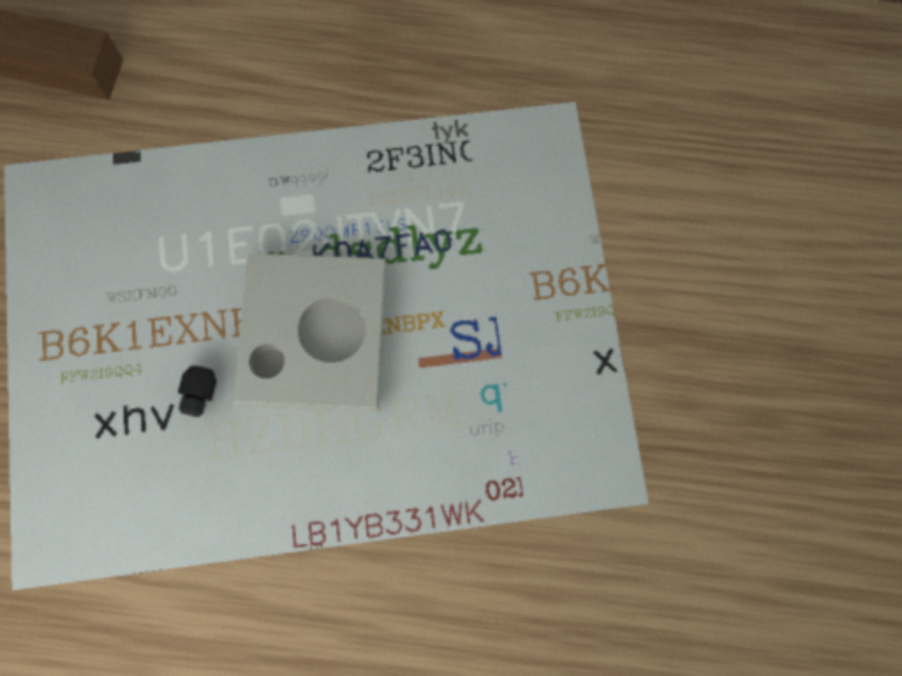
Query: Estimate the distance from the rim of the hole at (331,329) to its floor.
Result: approx. 14 mm
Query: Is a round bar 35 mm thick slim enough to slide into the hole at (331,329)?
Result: yep
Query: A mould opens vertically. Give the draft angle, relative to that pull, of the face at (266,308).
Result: approx. 90 degrees
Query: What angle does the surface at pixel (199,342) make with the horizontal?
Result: approx. 0 degrees
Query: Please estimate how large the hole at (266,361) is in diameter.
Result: approx. 26 mm
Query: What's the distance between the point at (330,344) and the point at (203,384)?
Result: approx. 96 mm
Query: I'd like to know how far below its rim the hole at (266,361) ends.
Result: approx. 19 mm
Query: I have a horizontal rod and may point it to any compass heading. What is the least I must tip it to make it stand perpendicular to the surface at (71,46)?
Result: approx. 90 degrees
